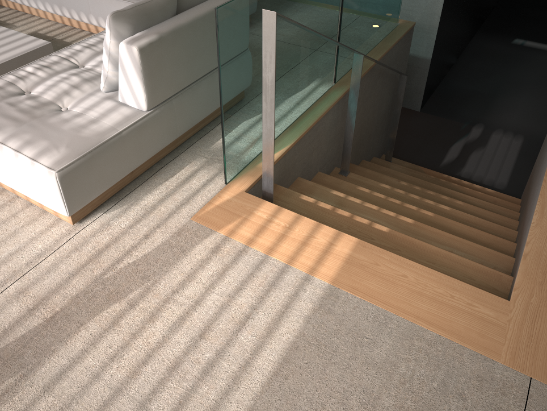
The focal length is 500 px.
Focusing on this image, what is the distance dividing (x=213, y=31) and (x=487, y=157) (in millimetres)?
3848

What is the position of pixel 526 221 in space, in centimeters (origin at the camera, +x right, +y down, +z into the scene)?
(150, 9, 301)

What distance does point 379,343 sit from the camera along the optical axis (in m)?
2.02

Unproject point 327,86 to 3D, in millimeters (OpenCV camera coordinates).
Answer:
(381, -841, 3505)

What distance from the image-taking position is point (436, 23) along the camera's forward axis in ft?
17.9

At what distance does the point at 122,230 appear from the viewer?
247cm

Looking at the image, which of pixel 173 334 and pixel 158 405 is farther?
pixel 173 334

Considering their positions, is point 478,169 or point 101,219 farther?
point 478,169

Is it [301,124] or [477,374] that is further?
[301,124]

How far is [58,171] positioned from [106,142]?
0.28m

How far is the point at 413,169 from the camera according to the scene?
506 centimetres

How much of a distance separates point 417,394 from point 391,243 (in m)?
0.92

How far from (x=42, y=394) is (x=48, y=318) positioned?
33 centimetres

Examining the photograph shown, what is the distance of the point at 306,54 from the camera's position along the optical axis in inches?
119

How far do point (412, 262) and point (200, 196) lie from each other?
112 cm

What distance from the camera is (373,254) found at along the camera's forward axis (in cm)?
237

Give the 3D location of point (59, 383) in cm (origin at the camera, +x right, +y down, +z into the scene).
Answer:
(-78, 64, 188)

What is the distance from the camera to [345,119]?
377 cm

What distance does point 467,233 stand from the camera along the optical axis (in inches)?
126

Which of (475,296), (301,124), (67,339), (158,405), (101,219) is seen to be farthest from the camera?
(301,124)

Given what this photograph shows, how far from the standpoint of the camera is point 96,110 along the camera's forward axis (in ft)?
8.40

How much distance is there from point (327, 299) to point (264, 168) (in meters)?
0.81

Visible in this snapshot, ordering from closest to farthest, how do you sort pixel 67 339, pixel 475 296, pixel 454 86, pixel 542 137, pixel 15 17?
pixel 67 339 < pixel 475 296 < pixel 15 17 < pixel 542 137 < pixel 454 86
